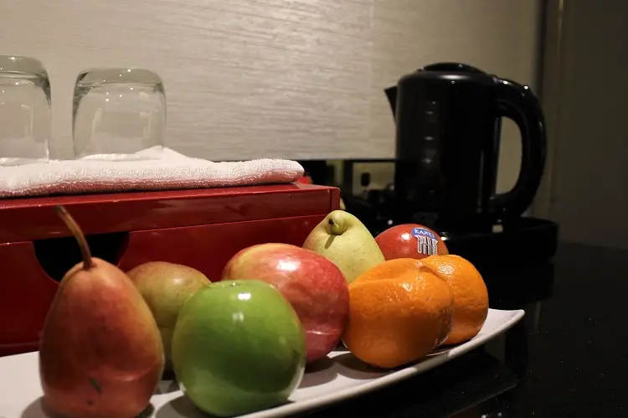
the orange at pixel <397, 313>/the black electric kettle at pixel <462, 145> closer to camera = The orange.
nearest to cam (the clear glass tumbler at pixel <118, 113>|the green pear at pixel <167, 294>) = The green pear.
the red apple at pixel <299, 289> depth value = 56.1 centimeters.
